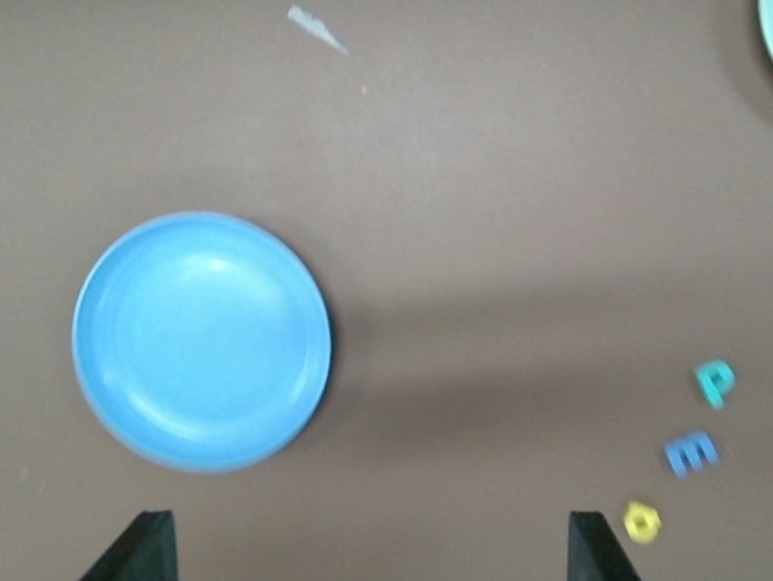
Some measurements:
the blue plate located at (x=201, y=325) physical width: 197 millimetres.
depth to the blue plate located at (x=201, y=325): 523 millimetres.
